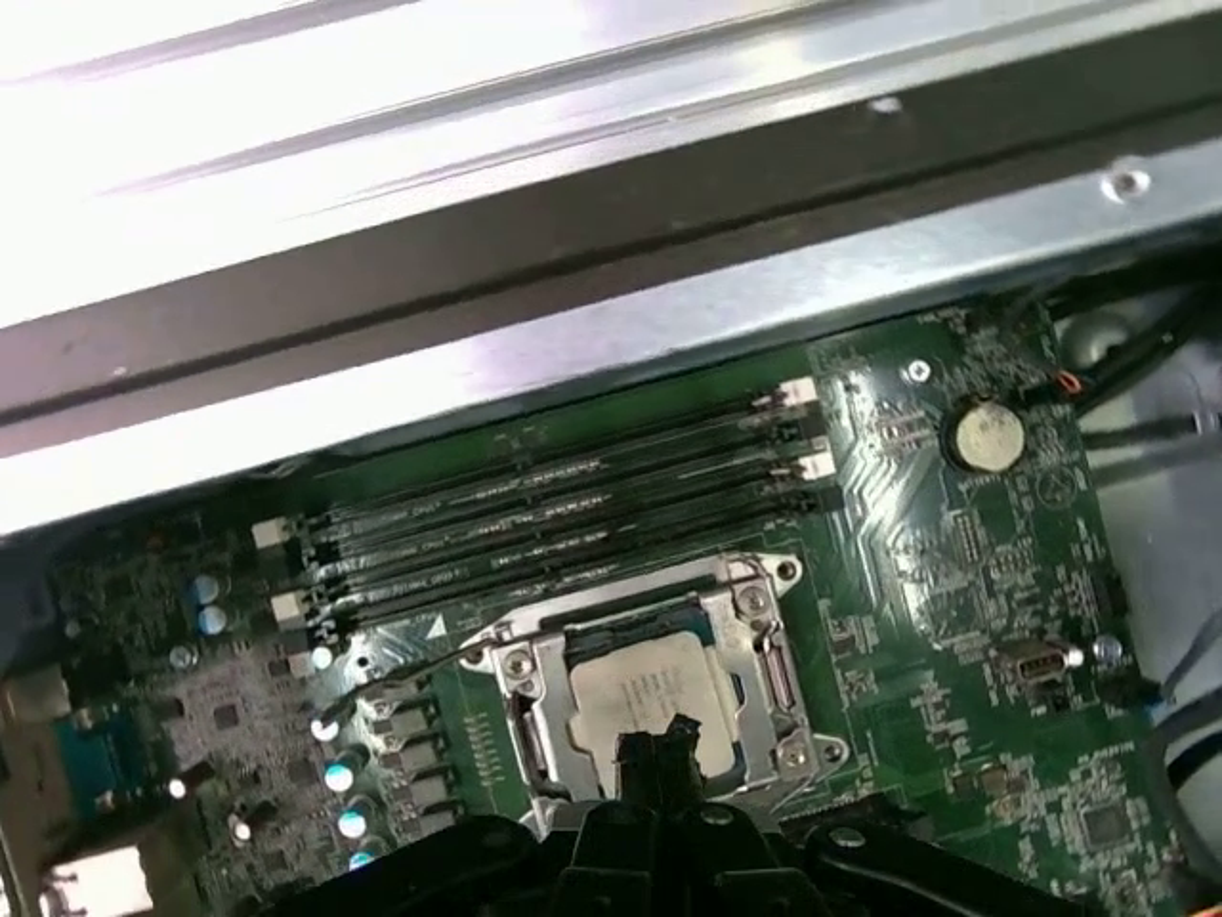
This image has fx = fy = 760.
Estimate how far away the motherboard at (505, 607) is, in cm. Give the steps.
Physical size: about 30.9 cm
Edge pixels: (59, 608), (1125, 606)
Apparent size = sqrt((1125 - 59)^2 + (608 - 606)^2) = 1066 px
Distance from the camera = focal length * physical size / apparent size = 760 * 30.9 / 1066 = 22.0 cm
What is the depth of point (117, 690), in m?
0.219
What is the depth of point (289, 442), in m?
0.070
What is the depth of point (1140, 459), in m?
0.240
